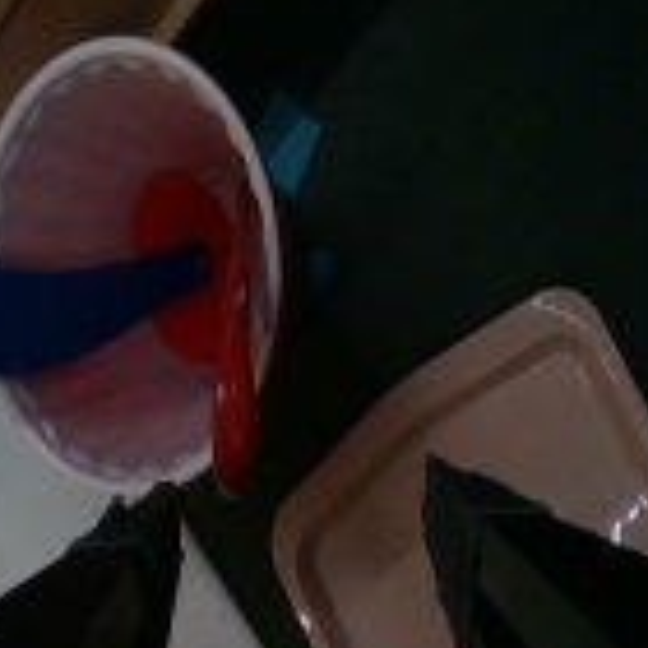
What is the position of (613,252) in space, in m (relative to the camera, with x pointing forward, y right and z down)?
(0.278, 0.106, -0.019)

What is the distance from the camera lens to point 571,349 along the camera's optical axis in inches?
11.01

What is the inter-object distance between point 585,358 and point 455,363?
47 mm

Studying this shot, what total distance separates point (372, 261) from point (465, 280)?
36 millimetres

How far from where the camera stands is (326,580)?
30.0 centimetres

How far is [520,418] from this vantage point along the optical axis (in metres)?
0.285

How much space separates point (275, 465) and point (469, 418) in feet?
0.268

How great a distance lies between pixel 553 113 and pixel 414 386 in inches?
3.59

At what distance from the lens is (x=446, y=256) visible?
0.952 ft

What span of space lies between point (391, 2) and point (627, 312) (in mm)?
125

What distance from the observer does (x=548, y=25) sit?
28.0cm

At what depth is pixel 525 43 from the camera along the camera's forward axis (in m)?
0.282

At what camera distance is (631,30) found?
27.5cm

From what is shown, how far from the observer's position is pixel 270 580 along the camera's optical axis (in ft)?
1.009

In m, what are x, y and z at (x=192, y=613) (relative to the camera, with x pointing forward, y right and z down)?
(0.308, -0.058, 0.095)

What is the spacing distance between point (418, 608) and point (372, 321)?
90mm

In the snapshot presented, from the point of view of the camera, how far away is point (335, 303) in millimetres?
299

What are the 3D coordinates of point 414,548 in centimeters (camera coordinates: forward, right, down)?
(29.2, 3.6, 6.8)
